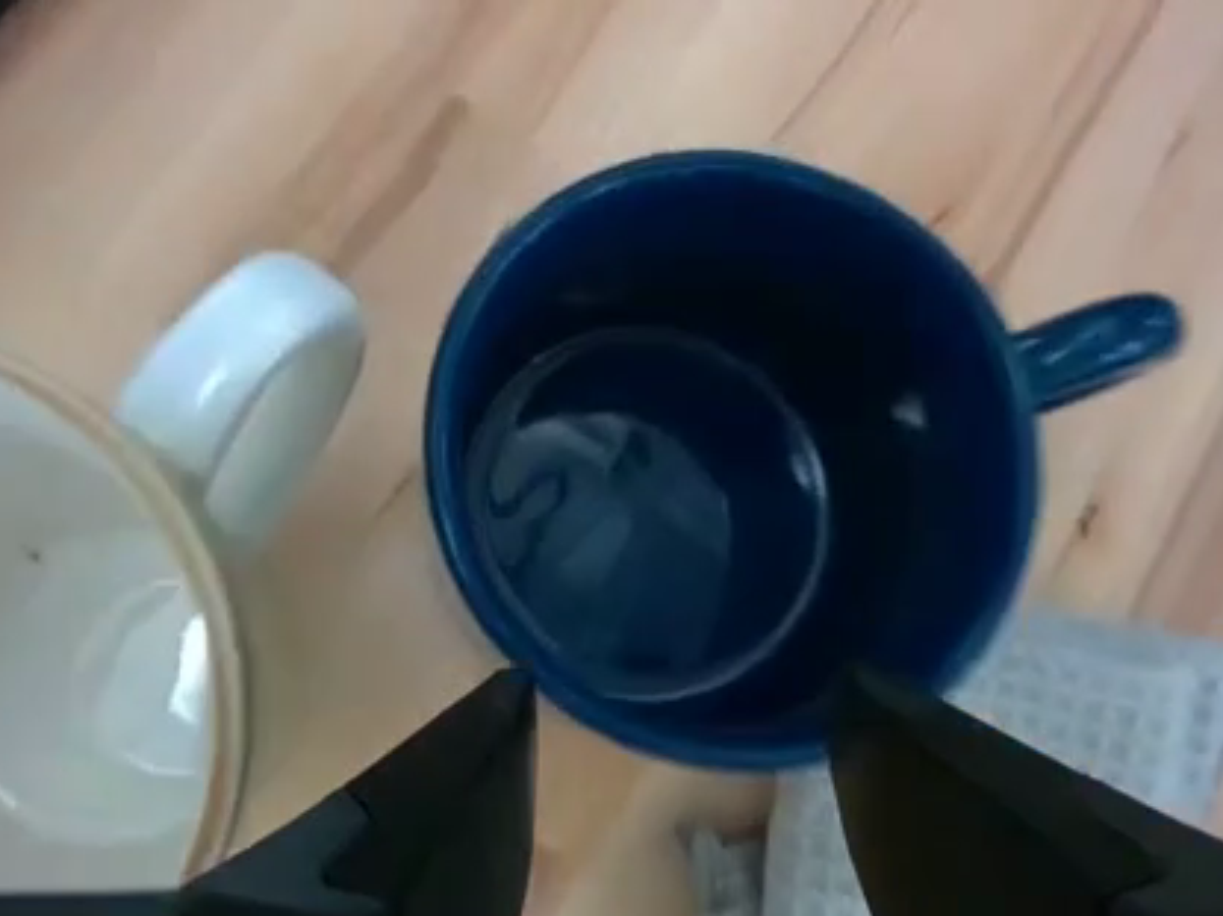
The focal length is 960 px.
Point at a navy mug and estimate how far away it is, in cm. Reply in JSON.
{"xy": [729, 443], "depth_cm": 21.4}
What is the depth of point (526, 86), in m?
0.24
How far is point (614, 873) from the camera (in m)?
0.22
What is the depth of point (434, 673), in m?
0.22
